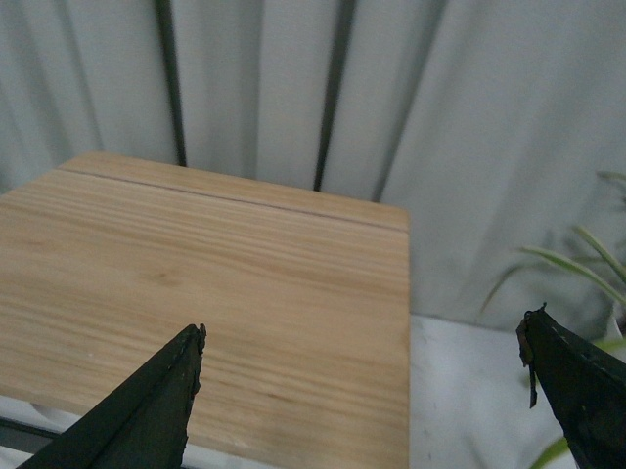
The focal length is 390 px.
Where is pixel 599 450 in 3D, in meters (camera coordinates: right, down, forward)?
(0.057, 0.042, 0.077)

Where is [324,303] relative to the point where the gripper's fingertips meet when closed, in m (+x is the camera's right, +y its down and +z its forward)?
(0.000, 0.022, 0.167)

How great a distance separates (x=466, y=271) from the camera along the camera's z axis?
1.620 feet

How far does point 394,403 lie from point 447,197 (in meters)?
0.287

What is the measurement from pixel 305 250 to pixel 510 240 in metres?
0.271

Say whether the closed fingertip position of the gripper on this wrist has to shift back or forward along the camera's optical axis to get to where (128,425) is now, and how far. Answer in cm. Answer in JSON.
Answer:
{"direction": "back", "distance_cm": 3.3}

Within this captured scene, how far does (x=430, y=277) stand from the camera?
51.6cm

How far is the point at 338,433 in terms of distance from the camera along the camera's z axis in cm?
19.0

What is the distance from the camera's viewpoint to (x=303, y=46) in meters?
0.352

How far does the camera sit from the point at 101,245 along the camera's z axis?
0.295 m

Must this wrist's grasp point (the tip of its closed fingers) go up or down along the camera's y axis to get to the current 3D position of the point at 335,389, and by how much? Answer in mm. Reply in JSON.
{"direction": "down", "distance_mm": 59}

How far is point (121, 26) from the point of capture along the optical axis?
0.369m

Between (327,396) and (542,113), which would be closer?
(327,396)

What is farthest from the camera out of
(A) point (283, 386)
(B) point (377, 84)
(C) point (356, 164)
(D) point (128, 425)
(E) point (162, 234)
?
(C) point (356, 164)

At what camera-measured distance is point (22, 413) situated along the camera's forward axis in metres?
0.209

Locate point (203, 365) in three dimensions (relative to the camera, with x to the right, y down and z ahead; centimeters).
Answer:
(-6.1, 7.0, 21.5)

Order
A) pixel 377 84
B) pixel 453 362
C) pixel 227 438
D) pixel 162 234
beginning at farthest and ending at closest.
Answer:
pixel 453 362, pixel 377 84, pixel 162 234, pixel 227 438

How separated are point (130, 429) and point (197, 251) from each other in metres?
0.240

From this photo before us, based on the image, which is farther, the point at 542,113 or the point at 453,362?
the point at 453,362

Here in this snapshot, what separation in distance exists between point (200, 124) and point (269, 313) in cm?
26.1

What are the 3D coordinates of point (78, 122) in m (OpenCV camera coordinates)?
(-0.279, -0.139, 0.458)

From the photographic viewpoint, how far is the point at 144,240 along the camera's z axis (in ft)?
1.003

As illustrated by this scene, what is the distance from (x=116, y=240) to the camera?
0.302 metres

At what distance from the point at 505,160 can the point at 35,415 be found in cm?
43.3

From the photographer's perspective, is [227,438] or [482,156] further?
[482,156]

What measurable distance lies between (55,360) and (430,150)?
0.363 m

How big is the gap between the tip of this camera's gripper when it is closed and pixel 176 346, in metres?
0.041
